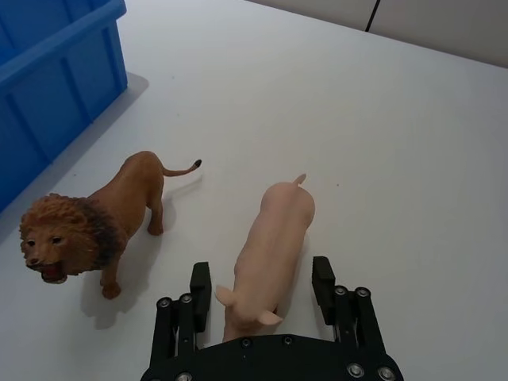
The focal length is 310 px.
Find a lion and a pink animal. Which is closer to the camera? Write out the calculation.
Lion: pixel (88, 226), depth: about 12.3 cm
Pink animal: pixel (274, 239), depth: about 15.2 cm
Depths: 12.3 < 15.2
Closer to the camera: lion
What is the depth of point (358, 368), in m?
0.100
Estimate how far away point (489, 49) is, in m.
0.390
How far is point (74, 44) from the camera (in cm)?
19.7
